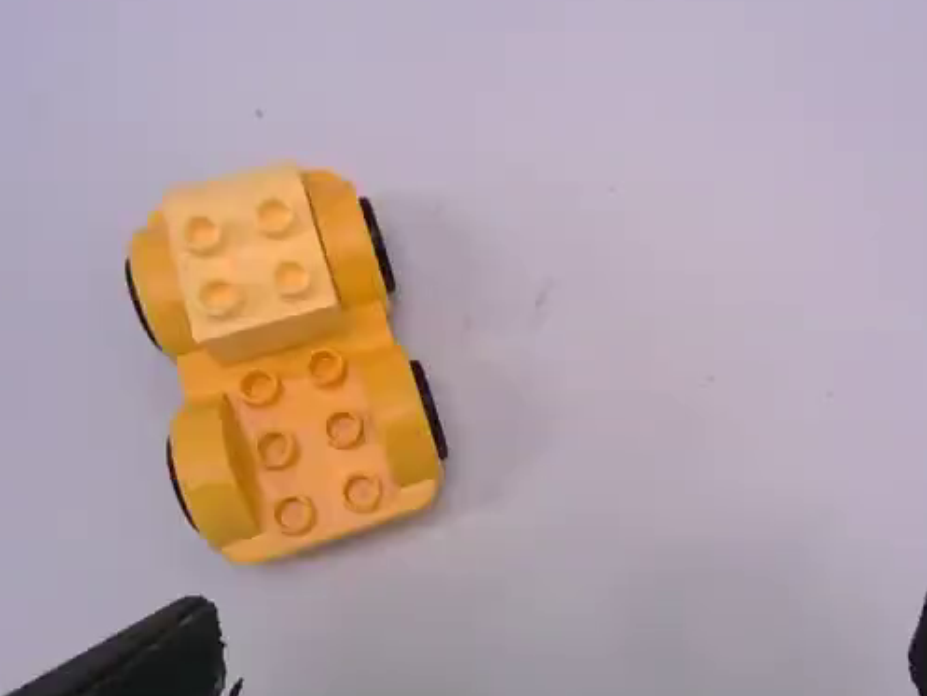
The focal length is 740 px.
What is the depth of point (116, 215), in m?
0.204
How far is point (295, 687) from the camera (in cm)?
17.7
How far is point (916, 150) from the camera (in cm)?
24.7
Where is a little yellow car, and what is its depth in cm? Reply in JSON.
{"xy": [314, 428], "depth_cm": 17.4}
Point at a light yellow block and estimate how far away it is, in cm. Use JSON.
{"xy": [256, 267], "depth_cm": 16.6}
